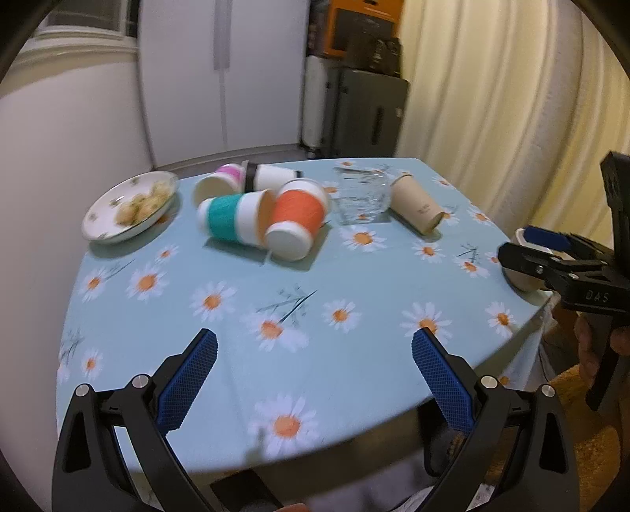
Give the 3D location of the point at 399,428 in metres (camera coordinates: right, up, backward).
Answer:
(0.213, -0.427, -0.499)

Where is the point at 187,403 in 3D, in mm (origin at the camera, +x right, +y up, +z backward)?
(-49, -53, -72)

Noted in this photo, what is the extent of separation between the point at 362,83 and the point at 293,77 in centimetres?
54.9

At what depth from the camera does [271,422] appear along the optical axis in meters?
0.18

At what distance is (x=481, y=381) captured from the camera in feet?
0.20

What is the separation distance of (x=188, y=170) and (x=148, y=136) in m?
0.38

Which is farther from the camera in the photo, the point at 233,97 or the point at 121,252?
the point at 233,97

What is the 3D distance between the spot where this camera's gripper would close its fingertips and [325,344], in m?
0.11

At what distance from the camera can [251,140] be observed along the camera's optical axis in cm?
142.1

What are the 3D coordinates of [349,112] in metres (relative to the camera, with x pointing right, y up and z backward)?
(0.160, 0.739, -1.017)

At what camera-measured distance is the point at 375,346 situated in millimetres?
234

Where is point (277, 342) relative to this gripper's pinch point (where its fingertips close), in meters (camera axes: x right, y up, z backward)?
(-0.038, -0.043, -0.099)

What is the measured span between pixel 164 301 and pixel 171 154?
4.823 feet

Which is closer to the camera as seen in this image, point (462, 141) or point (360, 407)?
point (360, 407)

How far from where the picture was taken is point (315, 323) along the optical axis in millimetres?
249

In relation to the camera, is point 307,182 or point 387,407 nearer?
point 387,407

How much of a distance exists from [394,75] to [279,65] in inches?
27.00

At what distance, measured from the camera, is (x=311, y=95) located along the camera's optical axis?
1.24m

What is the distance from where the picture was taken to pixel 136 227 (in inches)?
11.22

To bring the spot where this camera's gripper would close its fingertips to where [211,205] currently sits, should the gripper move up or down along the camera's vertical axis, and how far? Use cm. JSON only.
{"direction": "up", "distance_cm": 10.9}

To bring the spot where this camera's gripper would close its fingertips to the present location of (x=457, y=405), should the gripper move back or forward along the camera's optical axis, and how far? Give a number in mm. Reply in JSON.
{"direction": "back", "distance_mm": 69}

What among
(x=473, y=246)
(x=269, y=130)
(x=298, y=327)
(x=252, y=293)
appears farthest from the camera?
(x=269, y=130)

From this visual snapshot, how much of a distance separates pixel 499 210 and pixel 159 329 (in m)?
1.05

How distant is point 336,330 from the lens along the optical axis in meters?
0.24

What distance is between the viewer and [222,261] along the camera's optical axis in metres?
0.29

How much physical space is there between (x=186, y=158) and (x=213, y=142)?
0.21 metres

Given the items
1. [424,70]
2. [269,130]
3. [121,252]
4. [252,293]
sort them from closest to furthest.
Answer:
[252,293]
[121,252]
[424,70]
[269,130]
